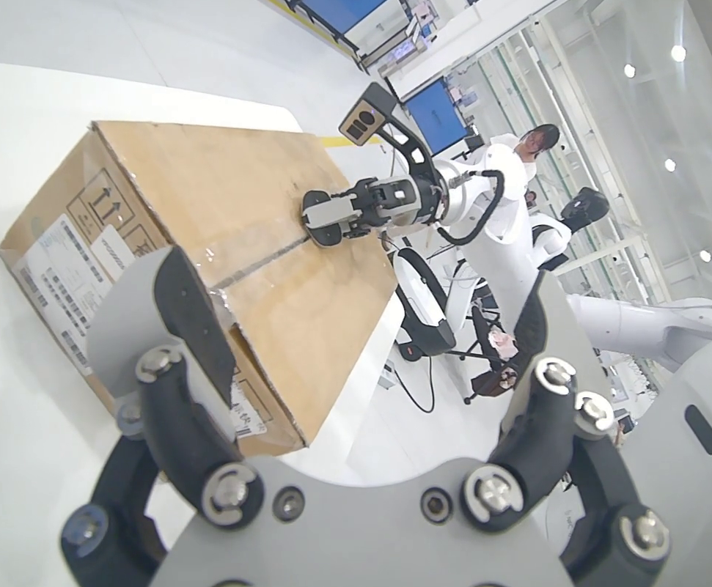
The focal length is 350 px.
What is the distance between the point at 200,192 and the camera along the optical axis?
236 mm

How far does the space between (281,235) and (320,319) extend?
8.0 cm

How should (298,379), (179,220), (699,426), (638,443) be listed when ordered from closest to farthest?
(179,220), (298,379), (699,426), (638,443)

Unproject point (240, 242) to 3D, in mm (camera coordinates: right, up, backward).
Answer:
(-83, 37, -250)

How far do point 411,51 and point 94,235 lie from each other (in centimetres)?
648.4

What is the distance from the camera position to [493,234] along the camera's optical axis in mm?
430

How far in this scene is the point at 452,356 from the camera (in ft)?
10.508

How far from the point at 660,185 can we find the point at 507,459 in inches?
297.34

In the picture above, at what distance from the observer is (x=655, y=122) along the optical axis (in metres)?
5.119

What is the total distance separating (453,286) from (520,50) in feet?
17.958

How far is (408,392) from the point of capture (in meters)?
2.228

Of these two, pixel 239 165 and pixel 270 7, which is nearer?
pixel 239 165

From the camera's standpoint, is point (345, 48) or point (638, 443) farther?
point (345, 48)

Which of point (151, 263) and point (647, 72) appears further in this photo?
point (647, 72)

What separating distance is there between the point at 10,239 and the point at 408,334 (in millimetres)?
2044

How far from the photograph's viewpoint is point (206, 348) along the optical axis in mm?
101

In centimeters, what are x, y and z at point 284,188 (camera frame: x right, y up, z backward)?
(-6.9, 10.1, -33.1)

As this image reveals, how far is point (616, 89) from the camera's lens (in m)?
5.230

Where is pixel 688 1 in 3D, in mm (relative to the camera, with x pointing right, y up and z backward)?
(4923, 4283, -4164)

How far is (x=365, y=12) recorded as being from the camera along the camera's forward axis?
4.355 m

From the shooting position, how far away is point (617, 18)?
16.035 feet

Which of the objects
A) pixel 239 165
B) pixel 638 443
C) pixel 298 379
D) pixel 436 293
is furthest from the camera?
pixel 436 293

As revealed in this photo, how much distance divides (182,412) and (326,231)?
0.282m
